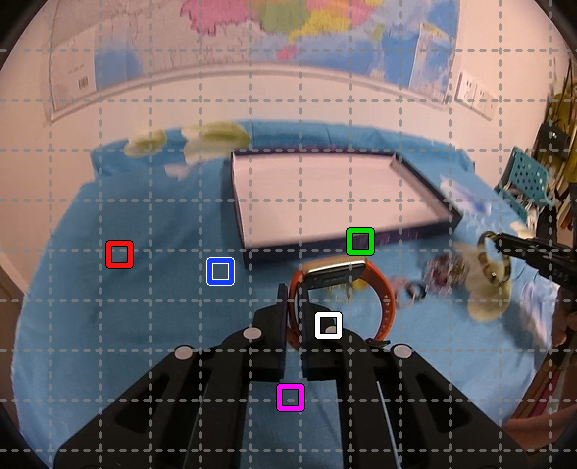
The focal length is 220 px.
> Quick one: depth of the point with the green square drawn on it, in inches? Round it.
8
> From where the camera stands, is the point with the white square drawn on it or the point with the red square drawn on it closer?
point with the white square drawn on it
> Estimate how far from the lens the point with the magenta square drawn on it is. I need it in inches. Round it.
5
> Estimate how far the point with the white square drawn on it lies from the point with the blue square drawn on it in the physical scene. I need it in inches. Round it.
5
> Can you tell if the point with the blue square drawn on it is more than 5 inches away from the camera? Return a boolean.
true
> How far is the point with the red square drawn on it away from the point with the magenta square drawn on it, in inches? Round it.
8
